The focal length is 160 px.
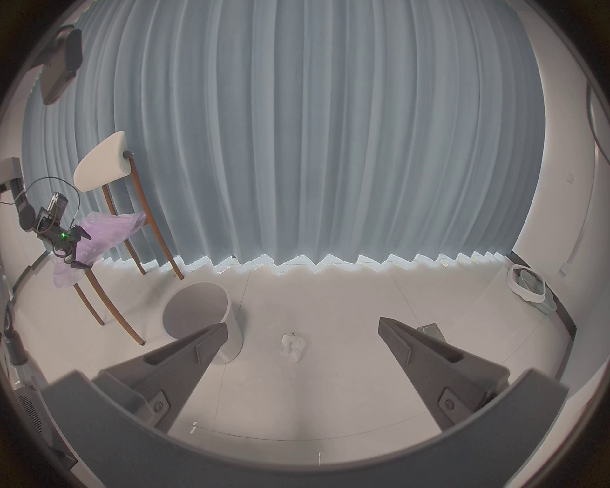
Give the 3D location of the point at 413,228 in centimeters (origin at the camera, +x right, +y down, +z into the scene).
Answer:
(58.8, -8.7, 78.0)

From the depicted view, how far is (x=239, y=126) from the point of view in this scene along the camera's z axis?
1.783ft

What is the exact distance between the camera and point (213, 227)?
2.542 ft

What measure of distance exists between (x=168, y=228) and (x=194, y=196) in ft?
1.030

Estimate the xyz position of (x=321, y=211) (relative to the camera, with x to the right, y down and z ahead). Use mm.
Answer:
(76, -147, 713)

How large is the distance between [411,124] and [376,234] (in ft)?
1.798

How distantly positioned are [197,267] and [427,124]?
1.402 meters

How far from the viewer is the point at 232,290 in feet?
2.481

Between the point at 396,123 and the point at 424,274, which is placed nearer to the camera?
the point at 396,123

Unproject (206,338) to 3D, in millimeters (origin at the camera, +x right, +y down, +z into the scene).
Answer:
(-51, 49, 71)

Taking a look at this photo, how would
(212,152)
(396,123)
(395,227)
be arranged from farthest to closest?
(395,227) > (212,152) > (396,123)

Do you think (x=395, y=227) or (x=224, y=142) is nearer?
(x=224, y=142)

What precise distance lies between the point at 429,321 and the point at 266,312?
0.726 m

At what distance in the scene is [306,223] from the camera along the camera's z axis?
820mm

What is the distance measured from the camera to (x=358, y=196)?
699 millimetres

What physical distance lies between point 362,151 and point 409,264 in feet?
2.347

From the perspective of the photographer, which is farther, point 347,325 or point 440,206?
point 440,206

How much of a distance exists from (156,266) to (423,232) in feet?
5.520

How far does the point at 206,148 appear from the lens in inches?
23.58

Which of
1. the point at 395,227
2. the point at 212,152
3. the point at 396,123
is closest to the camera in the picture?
the point at 396,123

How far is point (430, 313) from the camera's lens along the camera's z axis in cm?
60.3

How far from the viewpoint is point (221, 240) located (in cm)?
83.9

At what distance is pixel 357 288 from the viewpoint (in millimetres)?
769
